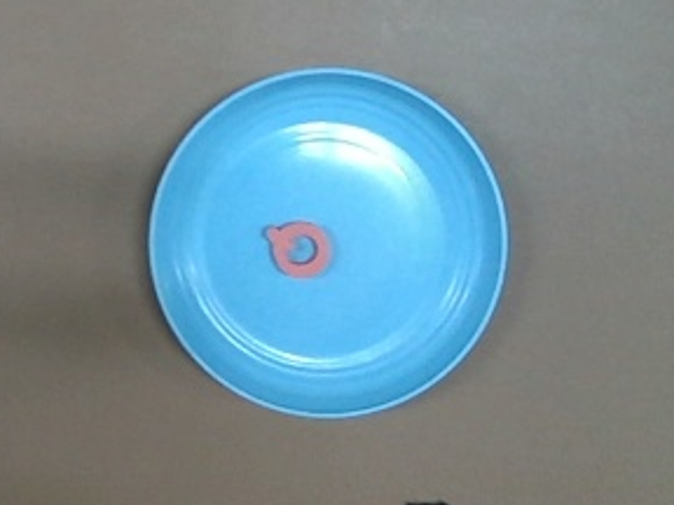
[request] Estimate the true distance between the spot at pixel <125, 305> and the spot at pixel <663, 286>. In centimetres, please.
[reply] roughly 31.1 cm
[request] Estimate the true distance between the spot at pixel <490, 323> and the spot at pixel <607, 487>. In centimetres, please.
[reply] roughly 12.0 cm
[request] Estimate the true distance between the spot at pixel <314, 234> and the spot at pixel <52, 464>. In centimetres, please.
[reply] roughly 21.6 cm
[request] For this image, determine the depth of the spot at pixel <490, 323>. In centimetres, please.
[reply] roughly 54.8 cm
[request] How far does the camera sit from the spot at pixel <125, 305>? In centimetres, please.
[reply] roughly 53.3 cm
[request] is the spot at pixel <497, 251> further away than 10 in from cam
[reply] yes
